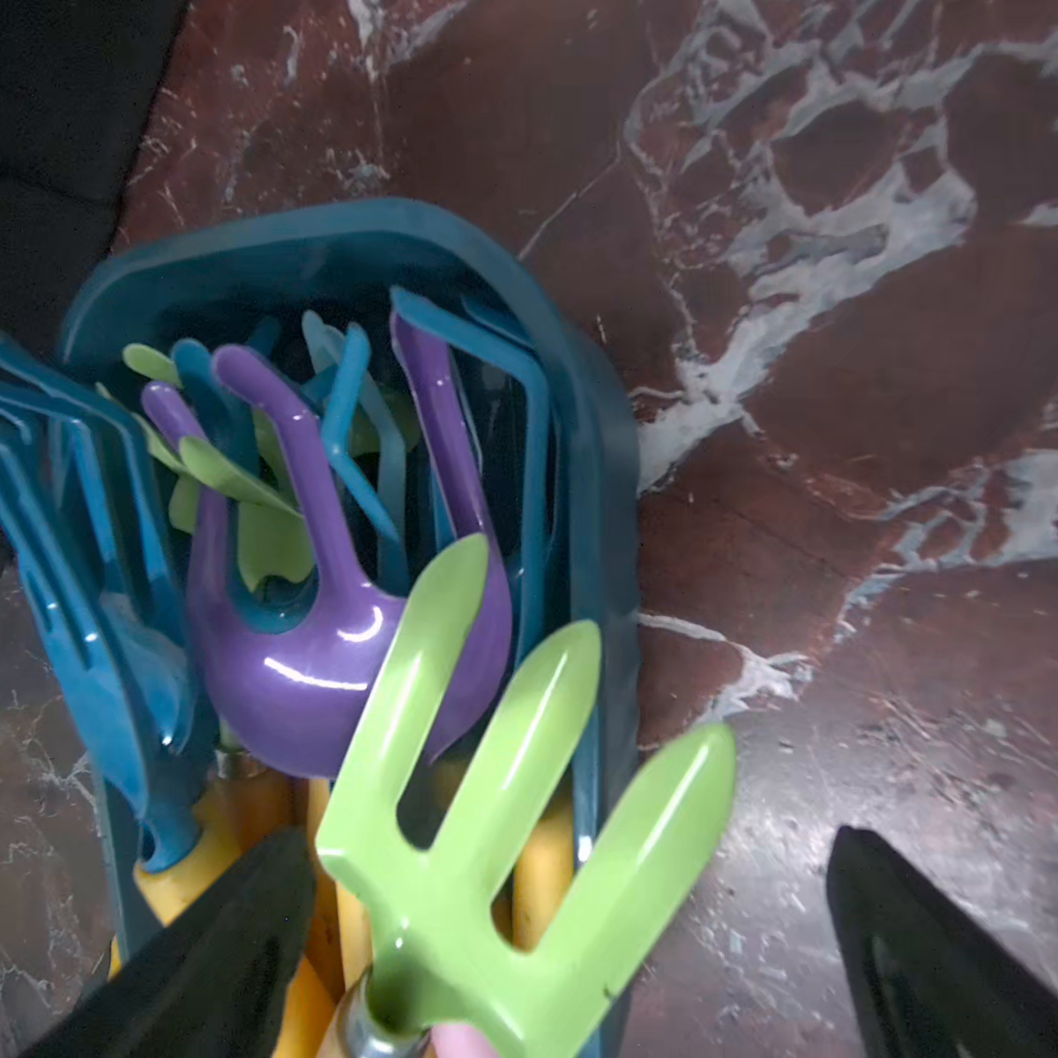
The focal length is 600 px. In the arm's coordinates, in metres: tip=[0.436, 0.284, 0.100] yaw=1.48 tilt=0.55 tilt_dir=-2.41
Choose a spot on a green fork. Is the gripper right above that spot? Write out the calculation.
Green fork: pixel (449, 972)
Where the gripper would land: (603, 807)
Gap right in the image ~ -0.031 m
Gap up in the image ~ -0.038 m
Image right, in the arm's axes = (cos(yaw), sin(yaw)) = (cos(1.48), sin(1.48)) = (0.091, 0.996)
Image up, in the arm's axes = (-sin(yaw), cos(yaw)) = (-0.996, 0.091)
Move = gap right * image right + gap up * image up = -0.031 * (0.091, 0.996) + (-0.038) * (-0.996, 0.091) = (0.035, -0.034) m
Goal = tip + move = (0.436, 0.284) + (0.035, -0.034) = (0.471, 0.250) m
Distance to move = sqrt(0.035**2 + (-0.034)**2) = 0.049 m
Lined up (within 0.02 m)? 0.049 >= 0.02, so no
